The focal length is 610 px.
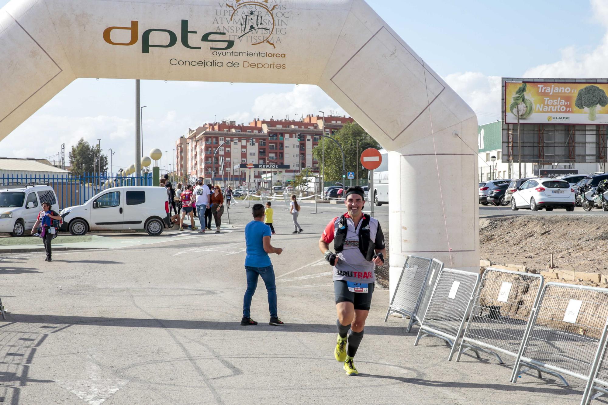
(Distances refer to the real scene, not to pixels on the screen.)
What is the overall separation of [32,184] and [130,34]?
17.7 m

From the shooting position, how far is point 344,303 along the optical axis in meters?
6.07

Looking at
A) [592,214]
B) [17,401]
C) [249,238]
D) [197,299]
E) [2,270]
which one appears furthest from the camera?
[592,214]

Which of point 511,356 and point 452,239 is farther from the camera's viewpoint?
point 452,239

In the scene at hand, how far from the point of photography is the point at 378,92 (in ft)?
28.6

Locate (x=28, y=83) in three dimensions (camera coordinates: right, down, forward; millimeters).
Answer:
(-3728, -1612, 8281)

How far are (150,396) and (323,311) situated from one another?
15.6ft

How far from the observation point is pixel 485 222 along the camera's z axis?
901 inches

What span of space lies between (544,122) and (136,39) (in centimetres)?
5997

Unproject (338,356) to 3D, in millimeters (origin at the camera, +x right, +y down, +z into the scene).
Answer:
(347, 1547, 6156)

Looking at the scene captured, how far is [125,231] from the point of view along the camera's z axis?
24.0 metres

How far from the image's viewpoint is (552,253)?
1798 cm

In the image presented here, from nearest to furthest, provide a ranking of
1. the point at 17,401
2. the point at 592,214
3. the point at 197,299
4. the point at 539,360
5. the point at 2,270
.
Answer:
the point at 17,401, the point at 539,360, the point at 197,299, the point at 2,270, the point at 592,214

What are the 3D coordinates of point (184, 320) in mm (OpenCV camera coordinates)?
(-1659, 1652, 8531)

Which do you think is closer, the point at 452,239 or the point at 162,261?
the point at 452,239

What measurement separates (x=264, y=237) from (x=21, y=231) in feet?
54.6

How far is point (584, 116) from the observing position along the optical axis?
62312mm

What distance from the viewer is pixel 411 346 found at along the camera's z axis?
7.36m

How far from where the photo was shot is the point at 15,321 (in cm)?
830

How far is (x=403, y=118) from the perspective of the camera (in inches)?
347

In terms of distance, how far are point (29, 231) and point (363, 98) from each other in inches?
694

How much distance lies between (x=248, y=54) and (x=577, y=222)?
15106 millimetres

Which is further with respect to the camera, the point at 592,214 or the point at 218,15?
the point at 592,214
